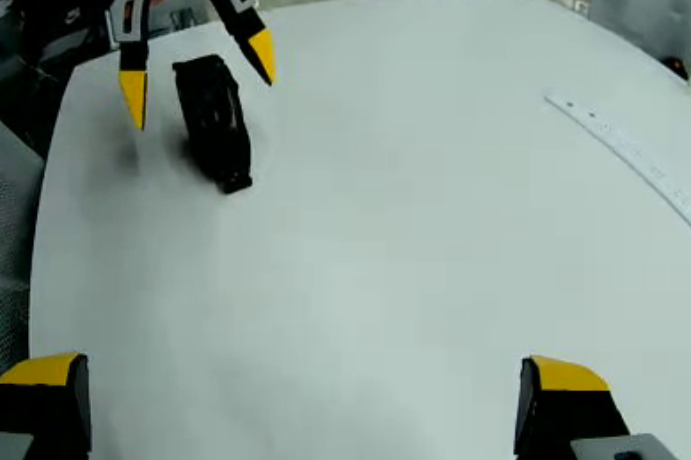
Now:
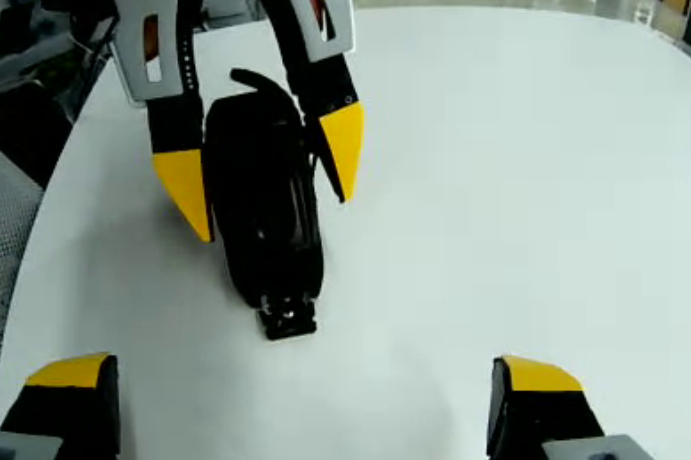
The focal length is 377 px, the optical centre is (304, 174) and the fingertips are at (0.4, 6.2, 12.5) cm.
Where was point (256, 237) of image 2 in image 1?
[201, 125]
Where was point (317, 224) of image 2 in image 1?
[244, 122]
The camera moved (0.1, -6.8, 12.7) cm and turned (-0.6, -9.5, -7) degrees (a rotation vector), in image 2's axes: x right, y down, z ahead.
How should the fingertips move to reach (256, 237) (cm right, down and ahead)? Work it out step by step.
In image 1: (201, 125)
Lens distortion: small
With the camera's turn undone = (201, 125) rotated by (0.6, 9.5, 7) degrees = (272, 114)
Disparity in y = 114 - 237 = -123 px
Pixels from centre = 114 - 174 = -60 px
Depth = (focal length * move down - pixels from centre * move ahead) / disparity = (377 * (-6.8) - (-60) * 12.7) / (-123) = (-2563.6 - (-762)) / (-123) = -1801.6 / (-123) = 14.6 cm
Right of the camera = (x - centre x) * depth / focal length = (256 - 304) * 14.6 / 377 = -1.9 cm
Down from the camera = (y - centre y) * depth / focal length = (237 - 174) * 14.6 / 377 = 2.4 cm
Offset = (right, down, depth) - fingertips = (-1.9, 2.4, 14.6) - (0.4, 6.2, 12.5) = (-2.3, -3.8, 2.1) cm
Is that point where the fingertips would close? no
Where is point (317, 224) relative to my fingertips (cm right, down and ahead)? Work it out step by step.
In image 1: (244, 122)
Lens distortion: small
With the camera's turn undone = (244, 122) rotated by (0.6, 9.5, 7) degrees = (314, 116)
Disparity in y = 116 - 224 = -108 px
Pixels from centre = 116 - 174 = -58 px
Depth = (focal length * move down - pixels from centre * move ahead) / disparity = (377 * (-6.8) - (-58) * 12.7) / (-108) = (-2563.6 - (-736.6)) / (-108) = -1827 / (-108) = 16.9 cm
Right of the camera = (x - centre x) * depth / focal length = (317 - 304) * 16.9 / 377 = 0.6 cm
Down from the camera = (y - centre y) * depth / focal length = (224 - 174) * 16.9 / 377 = 2.2 cm
Offset = (right, down, depth) - fingertips = (0.6, 2.2, 16.9) - (0.4, 6.2, 12.5) = (0.2, -4.0, 4.4) cm
Is that point where the fingertips would close? no
